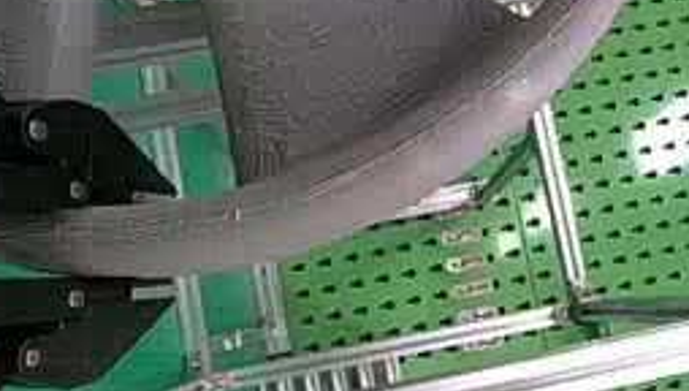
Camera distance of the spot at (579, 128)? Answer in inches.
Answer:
43.4 in or so.
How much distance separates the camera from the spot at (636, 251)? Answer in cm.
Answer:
About 105.8 cm.
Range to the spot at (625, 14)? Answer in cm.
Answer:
I'd say 113.4 cm.
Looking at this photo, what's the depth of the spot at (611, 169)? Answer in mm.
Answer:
The spot at (611, 169) sits about 1086 mm away.
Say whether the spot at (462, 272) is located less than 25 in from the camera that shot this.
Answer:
No
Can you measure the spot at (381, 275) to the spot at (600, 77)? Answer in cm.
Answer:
Somewhere around 57.6 cm.
